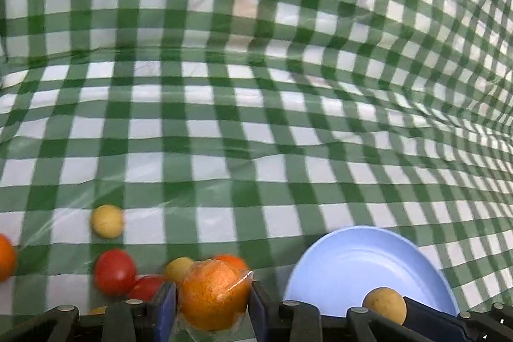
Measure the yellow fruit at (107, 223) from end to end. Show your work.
Real span ≈ 2.6 cm
Opposite edges: (107, 204), (107, 239)
Span in pixels = 239 - 204 = 35 px
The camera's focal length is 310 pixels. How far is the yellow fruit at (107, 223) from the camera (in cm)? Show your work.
Distance from the camera = focal length × real span / span in pixels = 310 × 2.6 / 35 = 23.0 cm
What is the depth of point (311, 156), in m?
0.33
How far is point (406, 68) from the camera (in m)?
0.44
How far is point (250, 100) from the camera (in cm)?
35.9
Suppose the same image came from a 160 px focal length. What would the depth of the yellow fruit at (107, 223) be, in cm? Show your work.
Distance from the camera = focal length × real span / span in pixels = 160 × 2.6 / 35 = 11.9 cm
